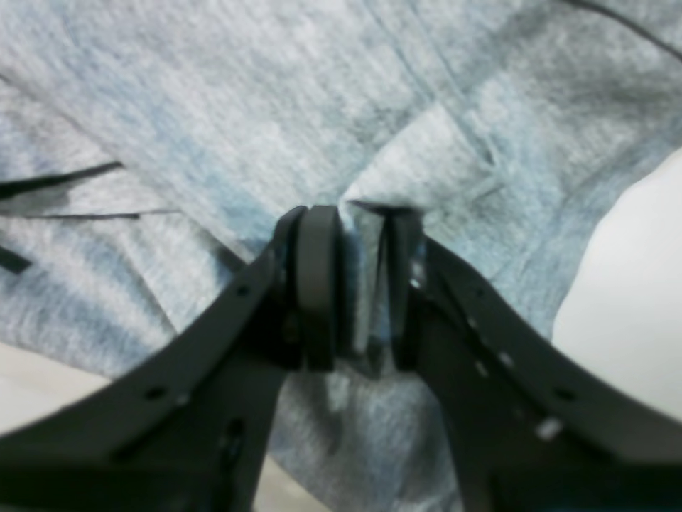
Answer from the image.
Looking through the camera, pixel (106, 322) is about 12.6 centimetres away.
Judging by eye, pixel (315, 104) is 11.7 centimetres from the camera.
The 3D distance between pixel (153, 337) and pixel (106, 322) comes to 1.4 centimetres.
In this image, the depth of pixel (518, 169) is roughly 11.8 centimetres.
Pixel (63, 167) appears at a camera distance of 12.3 centimetres.
